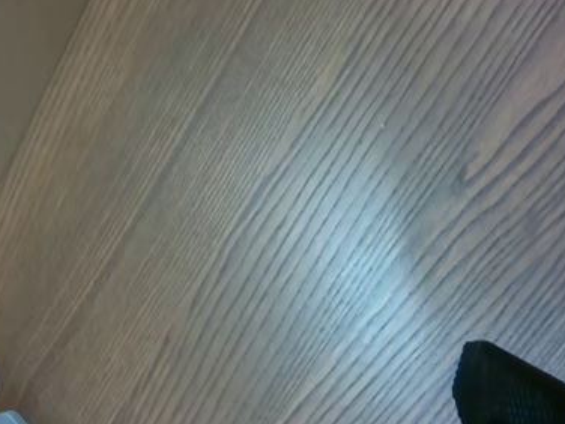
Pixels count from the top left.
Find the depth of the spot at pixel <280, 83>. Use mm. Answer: Close to 395 millimeters.
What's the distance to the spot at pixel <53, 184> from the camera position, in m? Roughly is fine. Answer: About 0.47 meters.
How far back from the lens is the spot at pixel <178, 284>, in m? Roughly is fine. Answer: Estimated at 0.43 meters.
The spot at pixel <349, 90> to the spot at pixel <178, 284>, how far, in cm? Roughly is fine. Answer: About 22 centimeters.
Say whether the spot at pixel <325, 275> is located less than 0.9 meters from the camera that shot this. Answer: Yes.
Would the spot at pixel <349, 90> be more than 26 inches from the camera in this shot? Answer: No.
